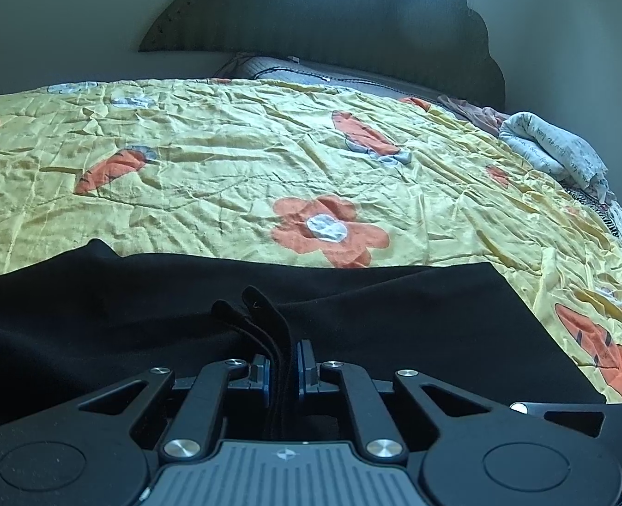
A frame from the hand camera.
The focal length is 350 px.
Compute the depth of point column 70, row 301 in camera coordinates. about 15.0cm
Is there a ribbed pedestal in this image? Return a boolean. false
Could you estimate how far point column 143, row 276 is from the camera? about 17.4cm
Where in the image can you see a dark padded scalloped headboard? column 335, row 18
